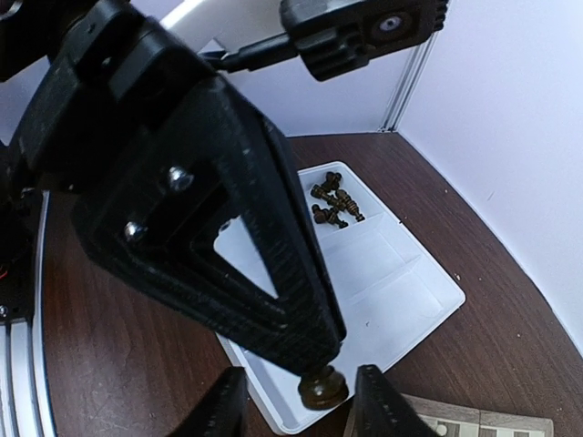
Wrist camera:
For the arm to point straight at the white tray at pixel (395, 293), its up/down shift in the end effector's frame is 14.8 centimetres down.
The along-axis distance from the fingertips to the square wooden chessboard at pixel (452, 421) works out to 7.2 centimetres.
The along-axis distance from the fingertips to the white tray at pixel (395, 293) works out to 23.3 centimetres.
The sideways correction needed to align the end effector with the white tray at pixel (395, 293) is 12.2 centimetres to the right.
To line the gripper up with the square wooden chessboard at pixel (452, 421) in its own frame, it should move 15.6 centimetres to the right and 19.8 centimetres down.
